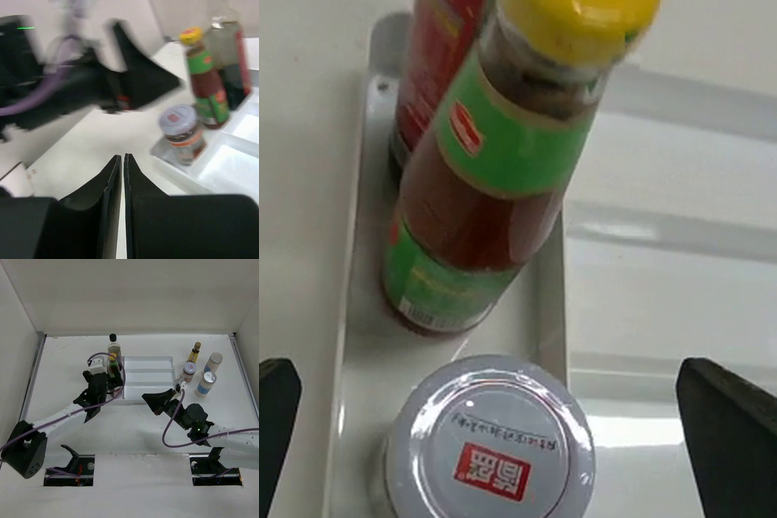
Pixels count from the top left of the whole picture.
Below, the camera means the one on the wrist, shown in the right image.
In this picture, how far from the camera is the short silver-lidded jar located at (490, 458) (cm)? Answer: 18 cm
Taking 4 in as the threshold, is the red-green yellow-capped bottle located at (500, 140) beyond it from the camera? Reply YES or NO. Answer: YES
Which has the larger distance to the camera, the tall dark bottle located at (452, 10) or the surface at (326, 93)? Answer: The surface at (326, 93)
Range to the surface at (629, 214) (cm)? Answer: 34 cm
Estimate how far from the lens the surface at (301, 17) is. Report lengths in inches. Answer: 13 in
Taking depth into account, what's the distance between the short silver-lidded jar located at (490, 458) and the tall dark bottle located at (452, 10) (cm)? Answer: 13 cm
